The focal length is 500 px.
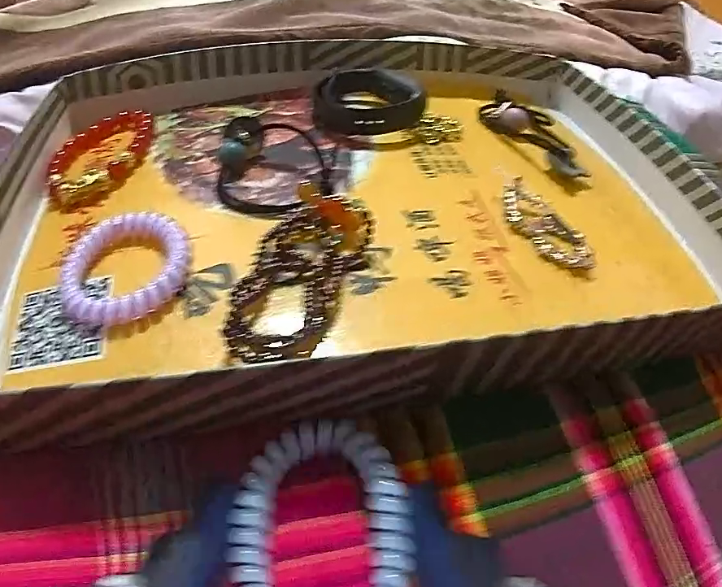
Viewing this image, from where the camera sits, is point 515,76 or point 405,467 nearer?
point 405,467

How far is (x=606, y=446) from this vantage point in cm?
13.9

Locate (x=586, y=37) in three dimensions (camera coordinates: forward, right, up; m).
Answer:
(0.746, 0.404, 0.468)

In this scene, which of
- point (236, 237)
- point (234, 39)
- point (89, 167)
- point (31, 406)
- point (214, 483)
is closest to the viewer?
point (31, 406)

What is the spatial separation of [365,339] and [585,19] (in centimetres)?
110.9

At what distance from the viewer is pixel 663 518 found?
122mm

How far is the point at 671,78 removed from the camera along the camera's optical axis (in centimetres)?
67.3

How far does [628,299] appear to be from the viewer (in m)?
0.184

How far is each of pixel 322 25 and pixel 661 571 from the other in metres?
0.619

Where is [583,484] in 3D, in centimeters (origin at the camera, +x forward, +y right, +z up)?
(13.0, 6.7, -5.4)

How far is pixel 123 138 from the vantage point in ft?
0.801

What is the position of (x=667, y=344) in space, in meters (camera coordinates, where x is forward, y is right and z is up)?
(0.148, 0.106, -0.014)

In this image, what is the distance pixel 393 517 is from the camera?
11.6 cm

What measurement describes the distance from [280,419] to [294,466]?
0.013m

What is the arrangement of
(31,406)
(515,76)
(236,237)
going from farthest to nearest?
(515,76)
(236,237)
(31,406)

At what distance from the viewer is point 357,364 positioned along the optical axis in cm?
11.4

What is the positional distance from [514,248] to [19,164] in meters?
0.219

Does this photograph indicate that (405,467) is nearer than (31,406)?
No

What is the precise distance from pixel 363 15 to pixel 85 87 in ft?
1.672

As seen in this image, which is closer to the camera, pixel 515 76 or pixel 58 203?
pixel 58 203

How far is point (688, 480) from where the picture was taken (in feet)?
0.432

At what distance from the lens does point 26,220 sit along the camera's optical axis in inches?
7.33
